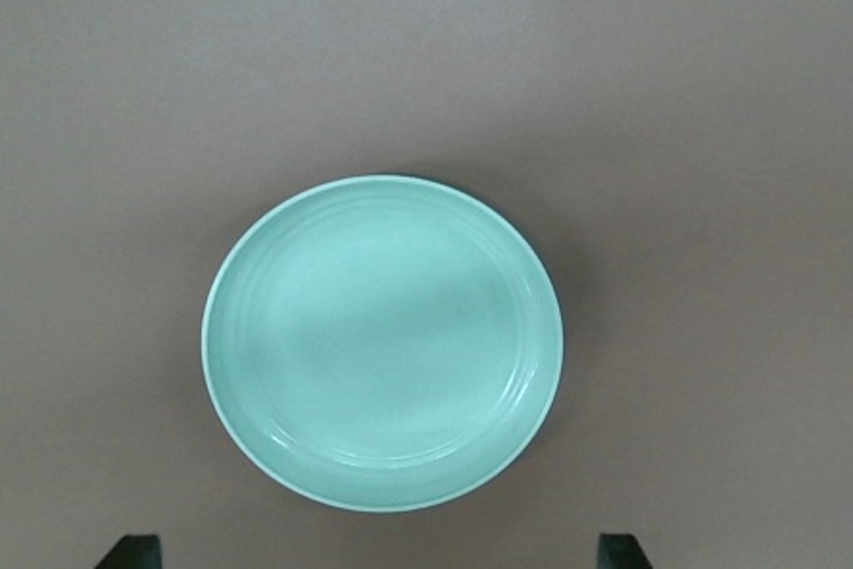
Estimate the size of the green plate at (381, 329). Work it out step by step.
Real size ≈ 19.7 cm
Edge pixels: (202, 343), (561, 343)
Size in pixels = 561 - 202 = 359 px
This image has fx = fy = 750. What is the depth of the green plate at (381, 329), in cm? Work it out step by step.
Depth = focal length * real size / size in pixels = 750 * 19.7 / 359 = 41.2 cm
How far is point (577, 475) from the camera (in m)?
0.464
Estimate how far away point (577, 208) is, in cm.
41.8
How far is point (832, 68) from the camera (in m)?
0.403
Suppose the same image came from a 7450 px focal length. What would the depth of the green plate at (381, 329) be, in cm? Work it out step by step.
Depth = focal length * real size / size in pixels = 7450 * 19.7 / 359 = 408.8 cm
